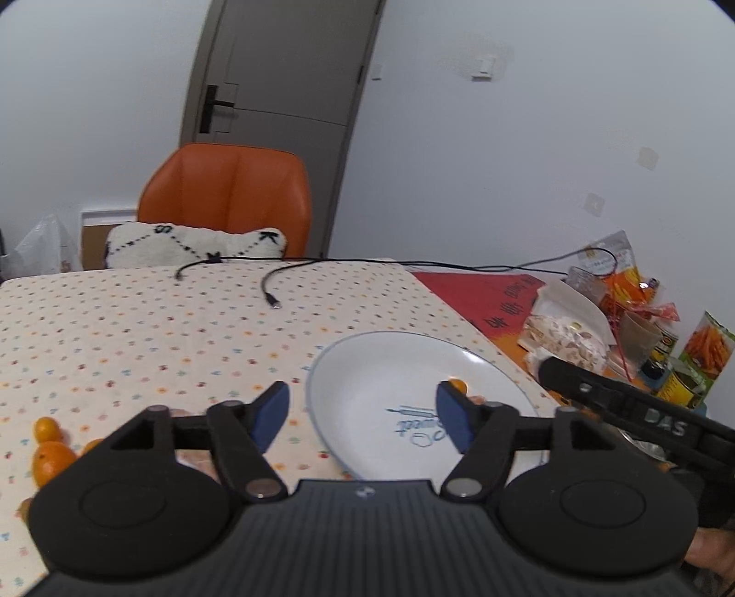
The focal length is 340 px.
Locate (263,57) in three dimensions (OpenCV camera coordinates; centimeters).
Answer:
(-47.8, -116.5, 123.1)

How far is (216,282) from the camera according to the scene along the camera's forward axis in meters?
0.439

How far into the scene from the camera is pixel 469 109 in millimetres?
1010

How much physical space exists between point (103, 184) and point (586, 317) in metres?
1.786

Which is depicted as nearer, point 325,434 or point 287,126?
point 325,434

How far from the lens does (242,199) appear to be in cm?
83.4

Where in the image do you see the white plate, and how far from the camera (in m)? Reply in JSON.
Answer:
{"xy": [367, 367], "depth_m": 0.321}

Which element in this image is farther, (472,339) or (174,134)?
(174,134)

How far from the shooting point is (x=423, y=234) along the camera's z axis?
1.275 metres

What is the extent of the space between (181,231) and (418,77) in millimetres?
1132

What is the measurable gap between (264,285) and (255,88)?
1363 millimetres

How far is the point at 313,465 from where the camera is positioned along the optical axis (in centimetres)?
23.0

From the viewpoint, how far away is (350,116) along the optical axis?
5.271 ft

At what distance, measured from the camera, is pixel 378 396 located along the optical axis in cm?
30.5

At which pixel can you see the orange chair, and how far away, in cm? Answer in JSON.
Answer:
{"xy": [225, 202], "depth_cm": 83.4}

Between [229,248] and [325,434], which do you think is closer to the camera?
[325,434]

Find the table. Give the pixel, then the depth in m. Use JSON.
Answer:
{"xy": [137, 331], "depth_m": 0.306}

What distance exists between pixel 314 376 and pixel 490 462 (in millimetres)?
206

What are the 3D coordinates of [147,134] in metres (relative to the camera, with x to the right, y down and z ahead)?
(-0.984, -0.780, 1.165)

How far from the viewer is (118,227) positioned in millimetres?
682
